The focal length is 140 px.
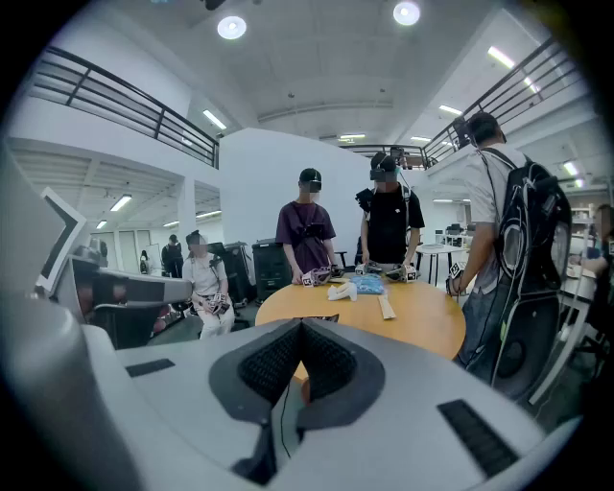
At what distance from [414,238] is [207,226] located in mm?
5244

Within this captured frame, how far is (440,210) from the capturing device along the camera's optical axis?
4.40 metres

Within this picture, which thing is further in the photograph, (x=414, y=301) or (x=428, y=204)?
(x=428, y=204)

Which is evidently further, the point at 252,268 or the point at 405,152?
the point at 405,152

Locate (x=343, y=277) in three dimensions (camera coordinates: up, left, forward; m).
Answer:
(-0.218, -0.249, 0.946)

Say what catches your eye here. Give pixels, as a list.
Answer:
- calculator (314,317)

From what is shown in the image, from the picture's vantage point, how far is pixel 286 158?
8.283 ft

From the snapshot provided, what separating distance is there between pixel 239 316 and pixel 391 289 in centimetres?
191.9

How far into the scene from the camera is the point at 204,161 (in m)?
2.41

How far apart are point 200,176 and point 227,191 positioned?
1.910ft

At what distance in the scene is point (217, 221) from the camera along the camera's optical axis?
419.0 cm

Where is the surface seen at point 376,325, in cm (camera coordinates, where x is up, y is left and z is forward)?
(-29.2, -25.2, 45.7)

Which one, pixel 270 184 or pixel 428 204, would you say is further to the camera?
pixel 428 204

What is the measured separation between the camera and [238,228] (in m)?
2.58

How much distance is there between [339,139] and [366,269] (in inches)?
272.60

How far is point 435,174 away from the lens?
12.479 feet

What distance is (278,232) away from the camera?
3.694ft

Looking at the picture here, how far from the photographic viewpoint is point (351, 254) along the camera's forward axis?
2518 millimetres
